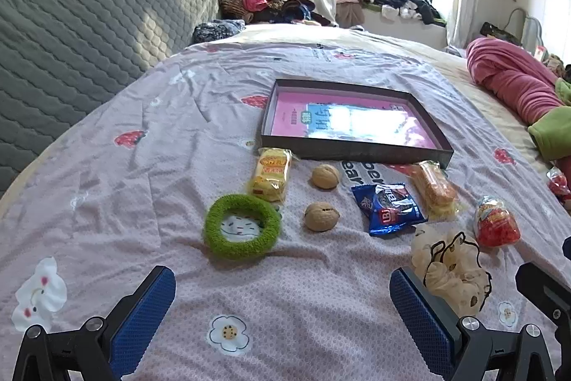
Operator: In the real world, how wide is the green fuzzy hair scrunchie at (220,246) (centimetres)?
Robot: To grasp the green fuzzy hair scrunchie at (220,246), the gripper must open about 7.2 centimetres.
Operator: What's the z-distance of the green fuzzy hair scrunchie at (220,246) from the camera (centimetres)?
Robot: The green fuzzy hair scrunchie at (220,246) is at a depth of 22.4 centimetres.
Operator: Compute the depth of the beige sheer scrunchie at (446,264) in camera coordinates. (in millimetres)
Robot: The distance from the camera to the beige sheer scrunchie at (446,264) is 185 millimetres.
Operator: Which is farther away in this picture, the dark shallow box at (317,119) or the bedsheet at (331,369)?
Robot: Of the dark shallow box at (317,119) and the bedsheet at (331,369), the one sitting further away is the dark shallow box.
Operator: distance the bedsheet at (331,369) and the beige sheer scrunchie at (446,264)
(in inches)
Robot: The distance of the bedsheet at (331,369) from the beige sheer scrunchie at (446,264) is about 5.1 inches.
